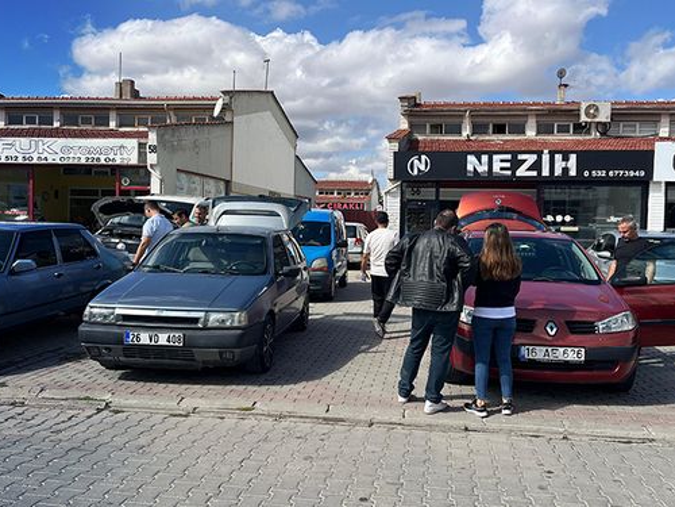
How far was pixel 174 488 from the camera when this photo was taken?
12.7 ft

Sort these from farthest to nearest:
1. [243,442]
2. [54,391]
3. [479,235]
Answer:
[479,235] > [54,391] > [243,442]

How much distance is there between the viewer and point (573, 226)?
19.2 meters

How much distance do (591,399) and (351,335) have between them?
3.74 meters

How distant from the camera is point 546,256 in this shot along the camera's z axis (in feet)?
22.8

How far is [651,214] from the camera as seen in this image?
18.5 m

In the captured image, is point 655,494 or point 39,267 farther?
point 39,267

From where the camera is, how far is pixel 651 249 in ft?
25.0

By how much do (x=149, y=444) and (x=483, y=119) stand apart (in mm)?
22022

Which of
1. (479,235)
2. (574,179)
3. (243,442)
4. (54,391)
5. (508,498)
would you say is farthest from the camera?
(574,179)

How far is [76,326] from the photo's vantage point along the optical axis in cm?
924

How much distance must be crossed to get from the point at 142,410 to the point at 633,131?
23776 mm

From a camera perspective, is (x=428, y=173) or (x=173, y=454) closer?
(x=173, y=454)

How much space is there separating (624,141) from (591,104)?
229 cm

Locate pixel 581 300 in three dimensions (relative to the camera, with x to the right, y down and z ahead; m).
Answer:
(2.35, 0.46, 5.88)

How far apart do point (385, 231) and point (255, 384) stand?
373 cm

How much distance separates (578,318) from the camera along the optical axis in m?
5.59

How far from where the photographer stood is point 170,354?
19.2 ft

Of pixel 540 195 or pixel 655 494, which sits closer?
pixel 655 494

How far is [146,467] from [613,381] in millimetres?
4145

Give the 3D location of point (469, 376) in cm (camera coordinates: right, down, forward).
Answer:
(133, 124, 616)

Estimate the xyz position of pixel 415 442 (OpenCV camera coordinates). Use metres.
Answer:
(0.61, 1.49, 4.82)

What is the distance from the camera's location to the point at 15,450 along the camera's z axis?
446cm
